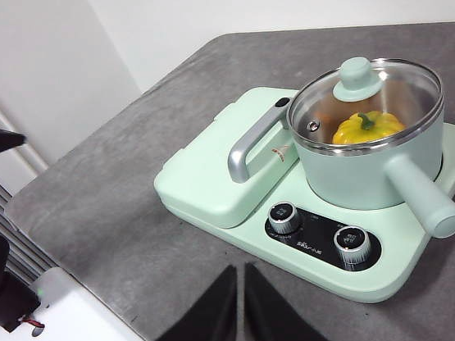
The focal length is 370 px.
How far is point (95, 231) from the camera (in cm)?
63.4
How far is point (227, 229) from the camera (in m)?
0.45
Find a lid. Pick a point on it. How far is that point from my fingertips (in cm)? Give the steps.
Where the fingertips would meet: pixel (241, 276), depth ~ 12.3 cm
Lid: pixel (402, 88), depth ~ 39.4 cm
Forward = object depth - fingertip depth = 39.4 - 12.3 = 27.1 cm
Right of the fingertips ~ 17.2 cm
Down from the fingertips ~ -13.5 cm
Total distance = sqrt(forward**2 + right**2 + down**2) = sqrt(27.1**2 + 17.2**2 + (-13.5)**2) = 34.8 cm
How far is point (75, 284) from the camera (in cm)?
56.1
